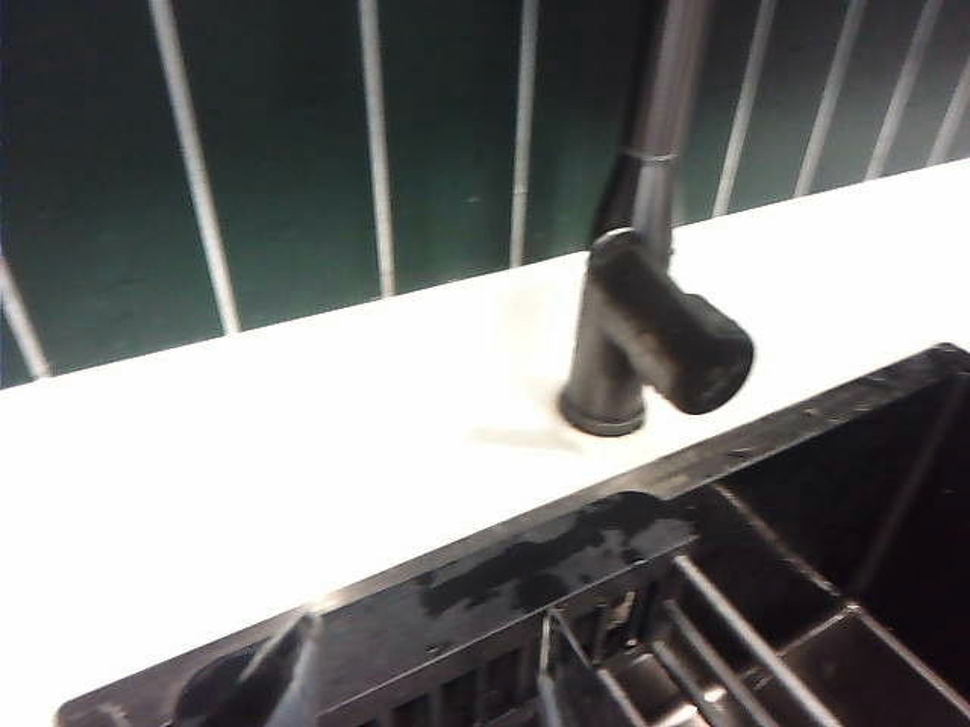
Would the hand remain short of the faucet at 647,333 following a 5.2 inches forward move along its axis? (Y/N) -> Y
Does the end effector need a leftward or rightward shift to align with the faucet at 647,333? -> right
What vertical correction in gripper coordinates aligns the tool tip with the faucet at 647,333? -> 1.9 inches down
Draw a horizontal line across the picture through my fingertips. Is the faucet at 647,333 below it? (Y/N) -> N
